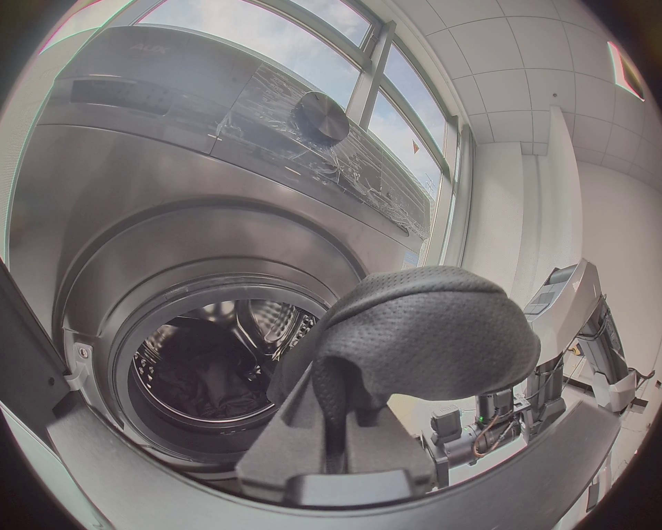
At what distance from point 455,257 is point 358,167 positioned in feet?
7.013

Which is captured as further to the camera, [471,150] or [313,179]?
[471,150]

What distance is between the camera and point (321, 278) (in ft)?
0.726

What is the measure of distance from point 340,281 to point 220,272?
0.148m

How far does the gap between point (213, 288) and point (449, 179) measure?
8.153 ft

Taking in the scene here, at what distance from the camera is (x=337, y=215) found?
199 millimetres

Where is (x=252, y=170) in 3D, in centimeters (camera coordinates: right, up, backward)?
(-6.7, 8.0, -13.4)

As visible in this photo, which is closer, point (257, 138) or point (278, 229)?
point (257, 138)

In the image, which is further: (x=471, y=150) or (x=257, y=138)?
(x=471, y=150)

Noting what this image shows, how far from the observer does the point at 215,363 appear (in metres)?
0.341

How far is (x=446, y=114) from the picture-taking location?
5.572ft

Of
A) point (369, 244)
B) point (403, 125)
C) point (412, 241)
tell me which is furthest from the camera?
point (403, 125)

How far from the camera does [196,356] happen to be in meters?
0.342

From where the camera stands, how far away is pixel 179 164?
0.325 ft

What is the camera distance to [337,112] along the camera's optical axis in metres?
0.158

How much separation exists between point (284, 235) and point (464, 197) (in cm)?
247.4

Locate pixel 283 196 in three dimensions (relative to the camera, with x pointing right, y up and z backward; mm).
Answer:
(-44, 63, -158)

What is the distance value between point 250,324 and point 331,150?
47.0 centimetres

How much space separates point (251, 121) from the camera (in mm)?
117

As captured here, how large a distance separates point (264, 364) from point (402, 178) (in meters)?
0.597

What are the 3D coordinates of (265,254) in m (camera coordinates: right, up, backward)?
(-0.065, 0.010, -0.171)

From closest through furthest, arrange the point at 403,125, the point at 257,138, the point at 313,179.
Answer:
the point at 257,138 → the point at 313,179 → the point at 403,125

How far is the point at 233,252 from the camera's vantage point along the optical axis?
0.152 m
